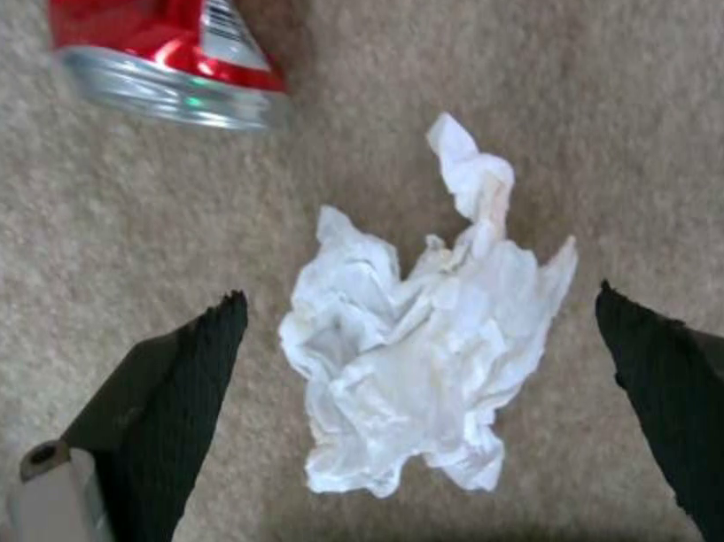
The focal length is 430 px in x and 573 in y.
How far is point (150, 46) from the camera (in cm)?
8.7
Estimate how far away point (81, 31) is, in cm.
8.9
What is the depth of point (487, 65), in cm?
12.0
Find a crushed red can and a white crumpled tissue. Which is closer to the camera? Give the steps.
Crushed red can: at (167, 52), depth ~ 8.7 cm
White crumpled tissue: at (424, 344), depth ~ 14.3 cm
Comparison: 8.7 < 14.3
Closer to the camera: crushed red can
